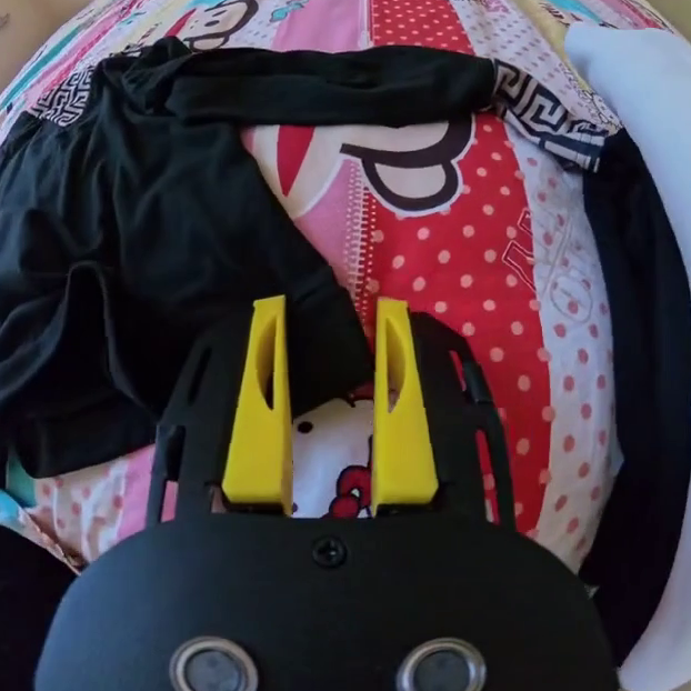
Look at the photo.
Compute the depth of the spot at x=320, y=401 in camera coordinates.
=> 145 millimetres
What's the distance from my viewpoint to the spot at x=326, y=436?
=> 145 millimetres
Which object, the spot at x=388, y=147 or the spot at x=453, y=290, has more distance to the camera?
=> the spot at x=388, y=147
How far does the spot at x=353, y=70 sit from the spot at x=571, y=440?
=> 296 millimetres
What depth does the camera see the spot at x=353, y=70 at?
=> 186 millimetres
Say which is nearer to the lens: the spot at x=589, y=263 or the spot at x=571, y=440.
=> the spot at x=571, y=440
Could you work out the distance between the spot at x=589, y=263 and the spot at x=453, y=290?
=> 105 millimetres
